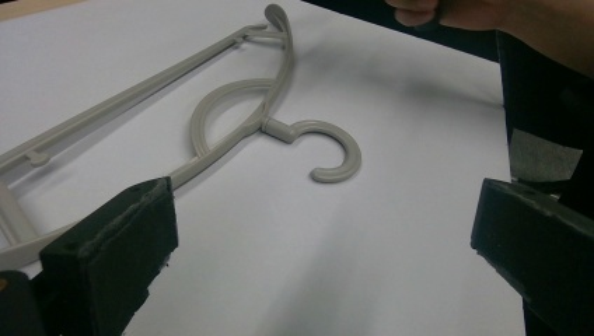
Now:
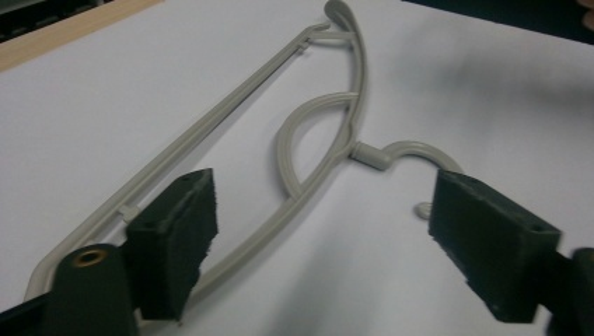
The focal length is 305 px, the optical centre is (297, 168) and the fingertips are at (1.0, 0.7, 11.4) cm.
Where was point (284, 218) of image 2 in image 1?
[188, 172]
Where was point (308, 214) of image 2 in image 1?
[212, 172]
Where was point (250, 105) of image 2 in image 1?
[178, 84]
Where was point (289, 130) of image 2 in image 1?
[209, 105]
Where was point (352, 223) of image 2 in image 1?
[251, 181]
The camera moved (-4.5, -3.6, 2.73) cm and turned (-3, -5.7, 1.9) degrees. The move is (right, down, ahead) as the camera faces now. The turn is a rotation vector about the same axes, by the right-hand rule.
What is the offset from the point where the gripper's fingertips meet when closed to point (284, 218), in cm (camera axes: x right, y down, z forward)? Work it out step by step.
In image 1: (188, 172)
Lens distortion: small
With the camera's turn undone = (188, 172) rotated by (3, 5.7, -1.9) degrees = (221, 159)
Parallax in x = 221 - 284 = -63 px
Pixels from centre = 221 - 297 = -76 px
Depth = (focal length * move right - pixels from centre * move ahead) / parallax = (305 * (-4.5) - (-76) * 2.73) / (-63) = (-1372.5 - (-207.48)) / (-63) = -1165.02 / (-63) = 18.5 cm
Right of the camera = (x - centre x) * depth / focal length = (284 - 297) * 18.5 / 305 = -0.8 cm
Down from the camera = (y - centre y) * depth / focal length = (218 - 168) * 18.5 / 305 = 3.0 cm
Offset = (right, down, depth) - fingertips = (-0.8, 3.0, 18.5) - (1.0, 0.7, 11.4) = (-1.8, 2.3, 7.1) cm
If I closed now, would that point be between the fingertips? no
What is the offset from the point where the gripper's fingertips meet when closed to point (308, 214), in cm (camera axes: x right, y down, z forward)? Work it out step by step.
In image 1: (212, 172)
Lens distortion: small
With the camera's turn undone = (212, 172) rotated by (3, 5.7, -1.9) degrees = (244, 158)
Parallax in x = 244 - 308 = -64 px
Pixels from centre = 244 - 297 = -53 px
Depth = (focal length * move right - pixels from centre * move ahead) / parallax = (305 * (-4.5) - (-53) * 2.73) / (-64) = (-1372.5 - (-144.69)) / (-64) = -1227.81 / (-64) = 19.2 cm
Right of the camera = (x - centre x) * depth / focal length = (308 - 297) * 19.2 / 305 = 0.7 cm
Down from the camera = (y - centre y) * depth / focal length = (214 - 168) * 19.2 / 305 = 2.9 cm
Offset = (right, down, depth) - fingertips = (0.7, 2.9, 19.2) - (1.0, 0.7, 11.4) = (-0.3, 2.2, 7.8) cm
If I closed now, would that point be between the fingertips? no
